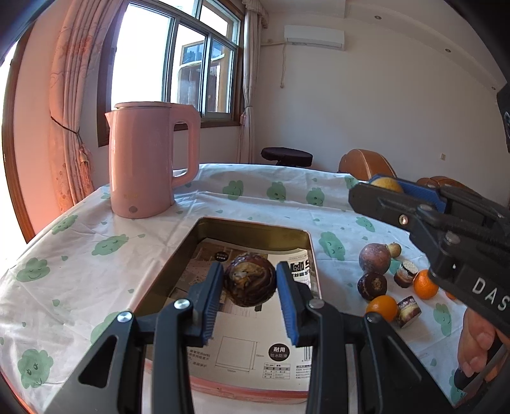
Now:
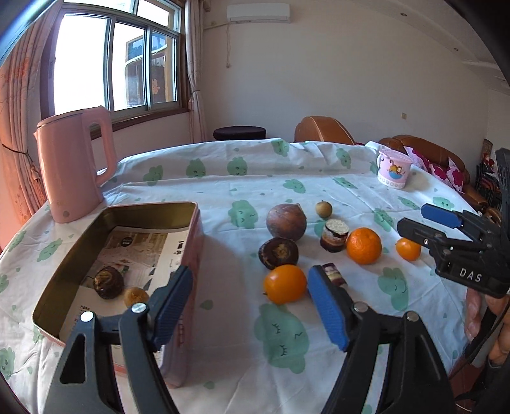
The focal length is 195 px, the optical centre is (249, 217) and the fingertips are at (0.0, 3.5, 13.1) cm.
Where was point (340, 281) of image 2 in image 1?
[417, 310]
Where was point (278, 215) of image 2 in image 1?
[373, 253]
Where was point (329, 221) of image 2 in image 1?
[404, 262]
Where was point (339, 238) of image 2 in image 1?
[411, 276]
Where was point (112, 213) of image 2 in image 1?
[207, 224]
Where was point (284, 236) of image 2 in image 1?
[377, 271]
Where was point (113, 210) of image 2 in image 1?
[210, 221]
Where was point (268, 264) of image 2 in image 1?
[366, 293]
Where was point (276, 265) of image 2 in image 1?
[374, 295]
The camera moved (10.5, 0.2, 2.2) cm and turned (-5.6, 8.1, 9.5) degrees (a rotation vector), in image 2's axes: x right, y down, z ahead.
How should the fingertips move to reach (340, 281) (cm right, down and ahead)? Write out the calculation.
In image 1: (417, 310)
Lens distortion: too large to triangulate
Depth ≈ 15.5 cm
Right of the camera ≈ 8.1 cm
Down from the camera ≈ 5.7 cm
From the fingertips = (right, down, depth) − fingertips = (8.1, 5.7, 15.5) − (0.0, 3.5, 13.1) = (8.1, 2.2, 2.4) cm
Between the fingers? no
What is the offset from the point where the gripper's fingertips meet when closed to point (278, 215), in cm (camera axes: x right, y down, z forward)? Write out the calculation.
In image 1: (373, 253)
Lens distortion: too large to triangulate
Depth ≈ 22.2 cm
Right of the camera = (x − centre x) × depth / focal length = (278 − 249) × 22.2 / 195 = 3.3 cm
Down from the camera = (y − centre y) × depth / focal length = (215 − 217) × 22.2 / 195 = -0.2 cm
From the fingertips = (right, down, depth) − fingertips = (3.3, -0.2, 22.2) − (0.0, 3.5, 13.1) = (3.3, -3.7, 9.1) cm
Between the fingers? no
